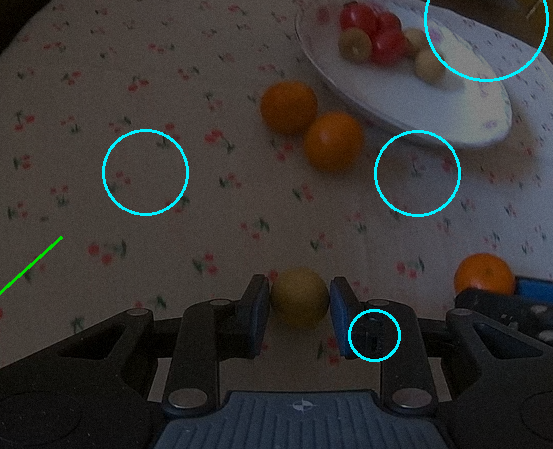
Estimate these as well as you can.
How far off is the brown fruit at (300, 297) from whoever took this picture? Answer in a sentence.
The estimated depth of the brown fruit at (300, 297) from the camera is 14.4 centimeters.
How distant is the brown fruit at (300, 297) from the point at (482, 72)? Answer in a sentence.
The point at (482, 72) and the brown fruit at (300, 297) are 26.7 centimeters apart.
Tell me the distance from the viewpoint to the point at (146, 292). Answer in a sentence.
The picture puts the point at (146, 292) at a depth of 16.3 centimeters.
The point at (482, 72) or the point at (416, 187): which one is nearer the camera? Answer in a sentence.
The point at (482, 72) and the point at (416, 187) differ in depth, and the closer of them is the point at (416, 187).
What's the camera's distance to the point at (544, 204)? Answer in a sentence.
The range from the camera to the point at (544, 204) is 25.2 centimeters.
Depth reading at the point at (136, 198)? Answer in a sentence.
The range from the camera to the point at (136, 198) is 18.2 centimeters.
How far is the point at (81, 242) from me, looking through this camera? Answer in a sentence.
The point at (81, 242) sits 16.4 centimeters from the camera.
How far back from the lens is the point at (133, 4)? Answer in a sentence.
Relative to the camera, the point at (133, 4) sits at a depth of 25.7 centimeters.
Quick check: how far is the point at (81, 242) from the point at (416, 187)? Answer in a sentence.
distance from the point at (81, 242) to the point at (416, 187) is roughly 19.5 centimeters
